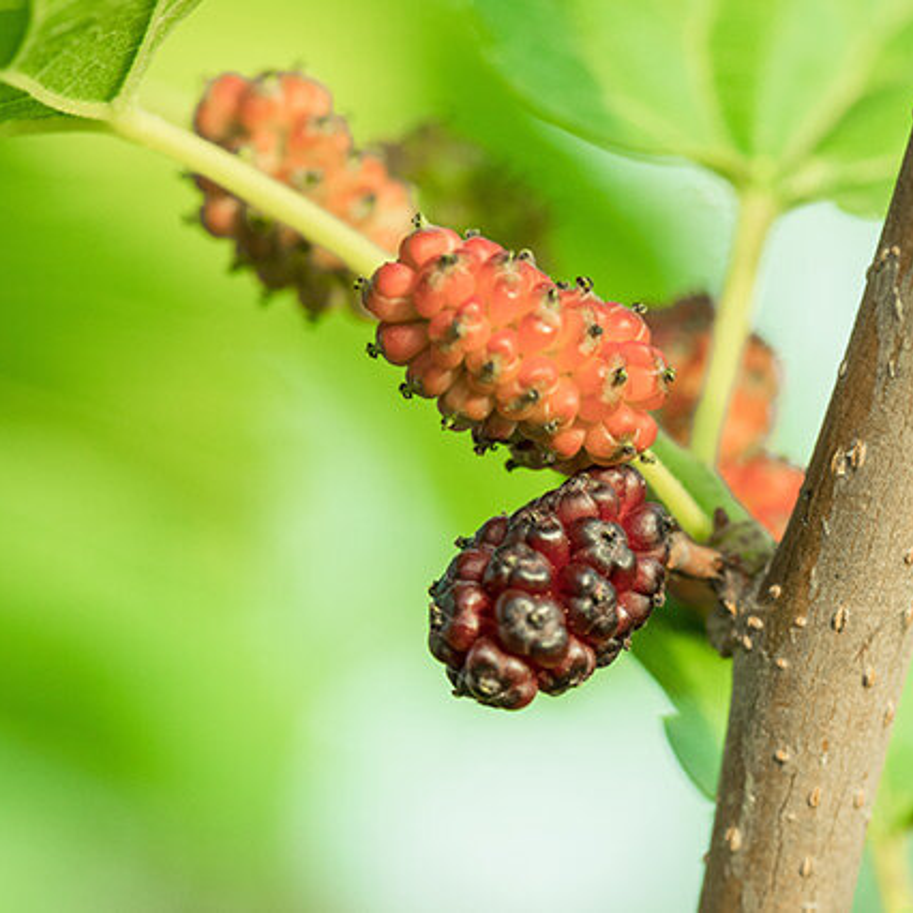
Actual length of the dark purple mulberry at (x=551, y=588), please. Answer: Roughly 1.8 cm.
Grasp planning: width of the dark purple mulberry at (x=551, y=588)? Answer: Roughly 1.3 cm.
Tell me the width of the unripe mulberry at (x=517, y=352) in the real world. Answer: Roughly 1.2 cm.
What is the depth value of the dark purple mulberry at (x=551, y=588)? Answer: Roughly 15.3 cm.
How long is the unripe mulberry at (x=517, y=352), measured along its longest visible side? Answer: Roughly 2.2 cm.
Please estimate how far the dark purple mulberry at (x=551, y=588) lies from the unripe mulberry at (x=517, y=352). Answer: Roughly 1.6 cm.
